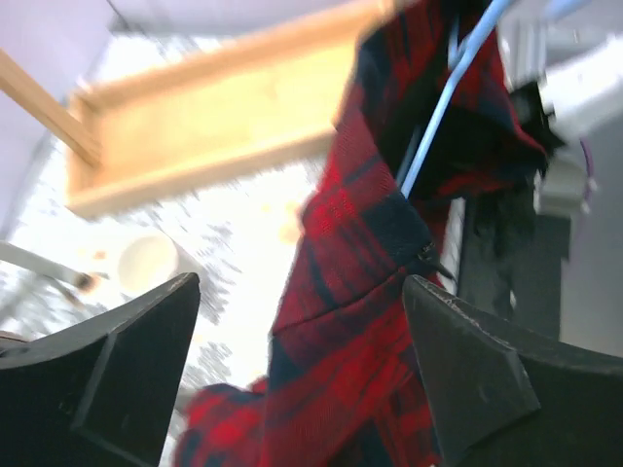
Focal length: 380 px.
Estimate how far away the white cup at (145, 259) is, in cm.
43.9
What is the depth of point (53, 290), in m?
0.581
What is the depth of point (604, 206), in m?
0.495
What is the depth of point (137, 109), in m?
0.688
